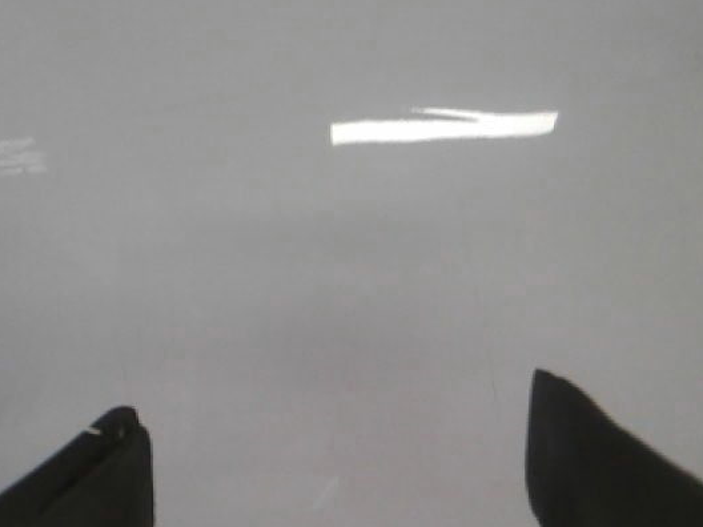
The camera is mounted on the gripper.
Quick one: depth of pixel (5, 284)?
a) 9 cm
b) 41 cm
c) 25 cm
d) 15 cm
b
What's the z-distance of pixel (574, 236) from the camera?
a) 152 cm
b) 76 cm
c) 38 cm
c
Say how far pixel (337, 175) is from pixel (574, 236).
a) 37 cm
b) 14 cm
c) 23 cm
b
Let me know the depth of pixel (254, 346).
a) 142 cm
b) 76 cm
c) 266 cm
d) 40 cm
d
Is the separation between pixel (252, 8) and the camera under 18 cm?
a) No
b) Yes
a
